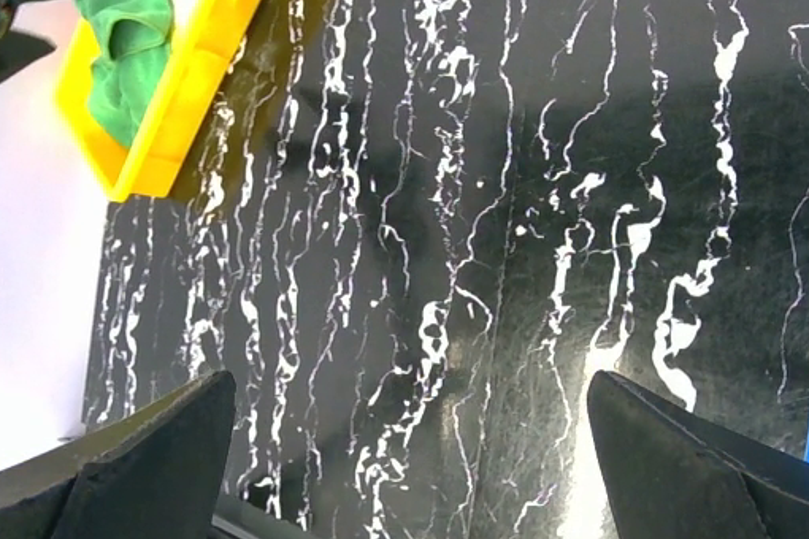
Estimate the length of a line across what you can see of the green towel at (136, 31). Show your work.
Actual size ≈ 7.3 cm
Edge pixels: (94, 30), (170, 33)
Size in the image = √((170 - 94)² + (33 - 30)²) = 76 px
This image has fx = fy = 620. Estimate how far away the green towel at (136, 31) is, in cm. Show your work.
Depth = focal length · actual size / size in the image = 620 · 7.3 / 76 = 59.6 cm
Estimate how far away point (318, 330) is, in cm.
52.9
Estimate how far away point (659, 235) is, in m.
0.359
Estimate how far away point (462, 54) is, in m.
0.457
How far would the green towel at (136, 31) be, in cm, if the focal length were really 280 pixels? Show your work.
Depth = focal length · actual size / size in the image = 280 · 7.3 / 76 = 26.9 cm
